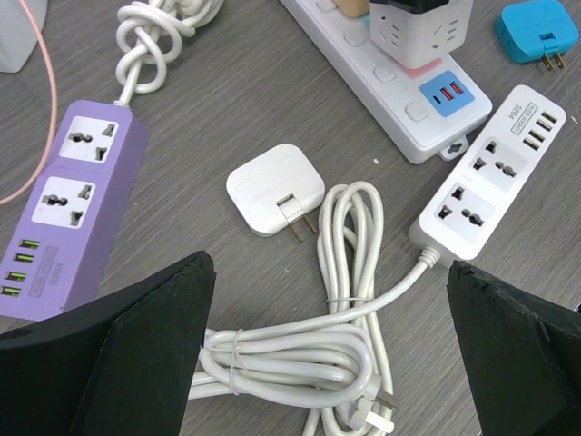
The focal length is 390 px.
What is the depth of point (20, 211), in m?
0.29
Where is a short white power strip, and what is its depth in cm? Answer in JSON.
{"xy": [488, 173], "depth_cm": 29.2}
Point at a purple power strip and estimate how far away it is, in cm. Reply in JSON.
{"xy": [72, 210], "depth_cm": 26.4}
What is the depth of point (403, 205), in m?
0.31
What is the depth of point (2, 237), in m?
0.28
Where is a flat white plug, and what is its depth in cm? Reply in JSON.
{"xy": [272, 185], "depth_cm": 29.4}
